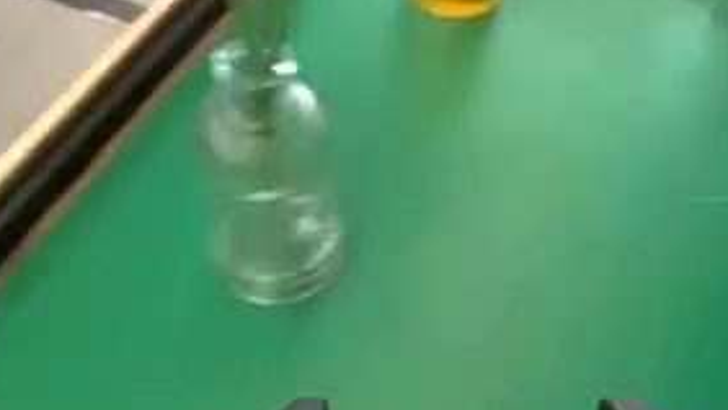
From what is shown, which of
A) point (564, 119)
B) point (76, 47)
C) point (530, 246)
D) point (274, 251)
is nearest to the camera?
point (274, 251)

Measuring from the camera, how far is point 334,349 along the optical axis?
393 mm

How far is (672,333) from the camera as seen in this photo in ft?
1.32

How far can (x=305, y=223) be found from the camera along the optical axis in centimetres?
37.9

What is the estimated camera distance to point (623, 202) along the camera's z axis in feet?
1.49

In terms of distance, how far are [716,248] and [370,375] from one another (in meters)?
0.20

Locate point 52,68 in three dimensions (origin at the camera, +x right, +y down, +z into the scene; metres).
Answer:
(-0.606, -0.263, 1.684)

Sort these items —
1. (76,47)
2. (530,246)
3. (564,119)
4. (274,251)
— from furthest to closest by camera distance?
(76,47)
(564,119)
(530,246)
(274,251)

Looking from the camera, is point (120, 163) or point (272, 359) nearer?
point (272, 359)

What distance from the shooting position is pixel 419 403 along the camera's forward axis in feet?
1.23

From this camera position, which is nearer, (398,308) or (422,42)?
(398,308)

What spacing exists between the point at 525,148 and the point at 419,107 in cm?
6.6

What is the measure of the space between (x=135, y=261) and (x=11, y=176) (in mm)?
78

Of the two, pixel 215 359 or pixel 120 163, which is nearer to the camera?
pixel 215 359

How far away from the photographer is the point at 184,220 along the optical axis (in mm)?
437

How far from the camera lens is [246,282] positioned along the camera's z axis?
1.298ft

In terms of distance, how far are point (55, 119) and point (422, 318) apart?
0.22m

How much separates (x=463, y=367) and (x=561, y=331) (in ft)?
0.17

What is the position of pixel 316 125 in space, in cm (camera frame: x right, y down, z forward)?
(-2.0, -3.3, 36.0)

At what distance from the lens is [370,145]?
0.47 meters

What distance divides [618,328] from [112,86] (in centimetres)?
30.1

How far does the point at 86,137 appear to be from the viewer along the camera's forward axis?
0.45m

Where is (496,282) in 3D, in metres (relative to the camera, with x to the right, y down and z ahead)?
(0.067, 0.040, 0.420)
